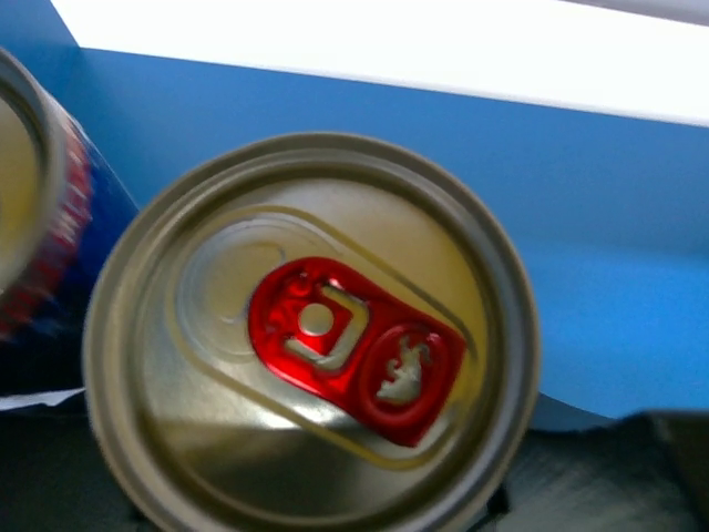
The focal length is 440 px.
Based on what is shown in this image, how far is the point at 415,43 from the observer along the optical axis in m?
0.240

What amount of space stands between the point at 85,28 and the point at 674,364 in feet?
1.076

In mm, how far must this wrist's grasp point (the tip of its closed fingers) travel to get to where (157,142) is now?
123

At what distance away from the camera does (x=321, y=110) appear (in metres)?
0.213

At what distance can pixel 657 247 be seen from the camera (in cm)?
21.2

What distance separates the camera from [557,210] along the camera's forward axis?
8.34 inches

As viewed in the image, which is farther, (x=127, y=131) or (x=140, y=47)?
(x=140, y=47)

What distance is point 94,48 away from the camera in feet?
0.690

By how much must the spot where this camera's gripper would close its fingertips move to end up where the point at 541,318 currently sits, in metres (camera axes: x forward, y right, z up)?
(0.046, 0.091, -0.005)

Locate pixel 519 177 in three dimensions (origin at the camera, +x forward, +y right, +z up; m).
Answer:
(0.215, 0.083, 0.045)

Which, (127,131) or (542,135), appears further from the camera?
(542,135)

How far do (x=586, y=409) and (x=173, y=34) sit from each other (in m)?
0.270

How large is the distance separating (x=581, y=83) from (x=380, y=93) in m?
0.119

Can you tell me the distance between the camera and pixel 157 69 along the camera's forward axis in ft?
0.688

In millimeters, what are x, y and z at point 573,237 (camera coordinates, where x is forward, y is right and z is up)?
(208, 107, 15)

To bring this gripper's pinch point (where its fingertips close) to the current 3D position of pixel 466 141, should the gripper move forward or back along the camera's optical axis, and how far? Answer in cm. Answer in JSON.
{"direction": "forward", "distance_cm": 6.8}

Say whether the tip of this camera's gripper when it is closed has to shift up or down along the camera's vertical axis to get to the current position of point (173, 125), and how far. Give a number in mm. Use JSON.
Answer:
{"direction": "up", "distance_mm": 85}

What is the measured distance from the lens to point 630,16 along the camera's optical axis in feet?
0.869

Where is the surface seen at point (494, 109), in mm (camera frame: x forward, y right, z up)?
(226, 74, 83)

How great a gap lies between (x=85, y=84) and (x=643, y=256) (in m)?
0.279

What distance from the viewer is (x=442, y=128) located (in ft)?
0.716

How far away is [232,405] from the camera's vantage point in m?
0.063

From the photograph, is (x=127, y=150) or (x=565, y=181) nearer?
(x=127, y=150)

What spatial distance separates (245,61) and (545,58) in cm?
16.9

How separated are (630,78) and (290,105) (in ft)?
0.651
